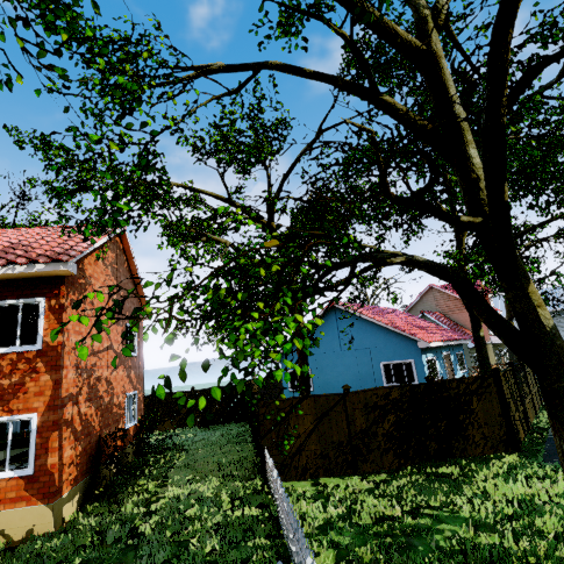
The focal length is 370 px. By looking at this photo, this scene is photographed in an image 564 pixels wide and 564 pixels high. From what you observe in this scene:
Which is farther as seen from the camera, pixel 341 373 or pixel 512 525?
pixel 341 373

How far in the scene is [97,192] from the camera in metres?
3.97

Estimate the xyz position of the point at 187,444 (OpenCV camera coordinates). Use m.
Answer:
(-4.66, 7.91, 18.78)

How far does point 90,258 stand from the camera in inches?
491

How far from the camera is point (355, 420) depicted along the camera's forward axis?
12.4 meters

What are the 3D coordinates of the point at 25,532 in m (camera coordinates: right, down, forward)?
(-6.13, 5.90, 9.12)

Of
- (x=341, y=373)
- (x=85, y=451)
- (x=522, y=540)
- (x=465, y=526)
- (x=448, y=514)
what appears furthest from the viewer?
(x=341, y=373)

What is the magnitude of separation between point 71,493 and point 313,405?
721cm

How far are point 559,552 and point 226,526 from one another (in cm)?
636

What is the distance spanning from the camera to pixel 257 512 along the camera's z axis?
31.0 ft

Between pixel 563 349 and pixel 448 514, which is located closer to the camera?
pixel 563 349

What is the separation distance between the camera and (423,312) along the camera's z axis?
112ft

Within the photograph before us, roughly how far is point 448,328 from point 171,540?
2953 cm

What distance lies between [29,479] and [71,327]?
3.81m

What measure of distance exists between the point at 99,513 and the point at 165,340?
32.4 ft

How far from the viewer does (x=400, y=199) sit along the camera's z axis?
218 inches

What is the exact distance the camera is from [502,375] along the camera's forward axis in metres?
13.8

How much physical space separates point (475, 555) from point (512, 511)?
8.32 feet

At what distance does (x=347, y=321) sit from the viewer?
966 inches

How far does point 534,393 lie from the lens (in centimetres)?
1946

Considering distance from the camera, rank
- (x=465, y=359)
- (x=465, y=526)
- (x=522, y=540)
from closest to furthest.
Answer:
(x=522, y=540) < (x=465, y=526) < (x=465, y=359)

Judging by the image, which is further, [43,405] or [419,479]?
[419,479]

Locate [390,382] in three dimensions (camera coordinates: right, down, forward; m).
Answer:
(6.30, 5.76, 22.57)
